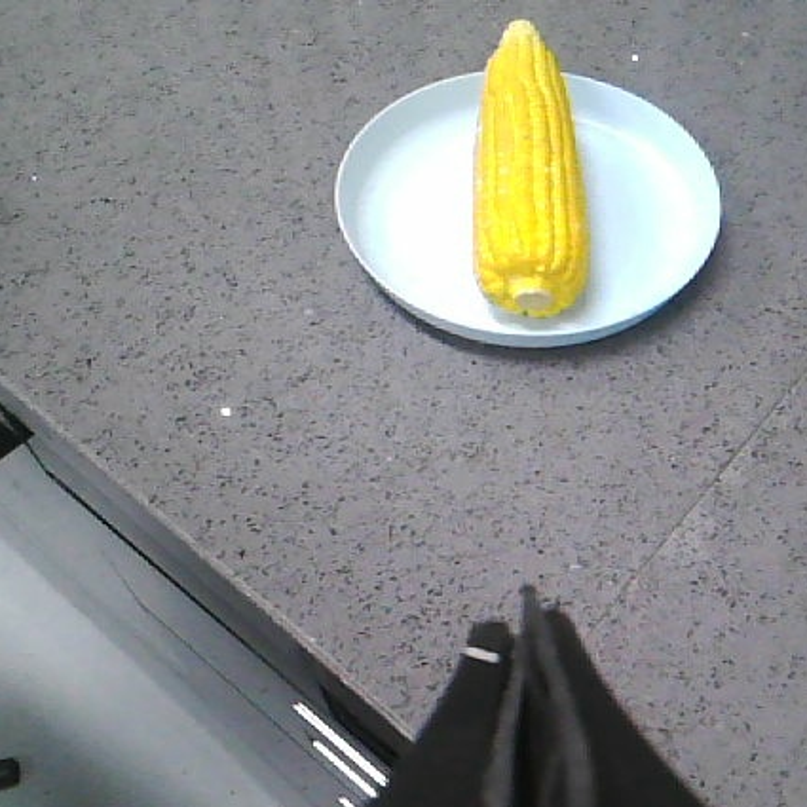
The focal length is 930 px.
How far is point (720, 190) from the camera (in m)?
0.484
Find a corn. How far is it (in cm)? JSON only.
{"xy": [528, 198], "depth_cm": 40.5}
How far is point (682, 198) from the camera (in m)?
0.467
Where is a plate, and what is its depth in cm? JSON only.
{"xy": [403, 198], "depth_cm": 46.7}
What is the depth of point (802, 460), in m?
0.392
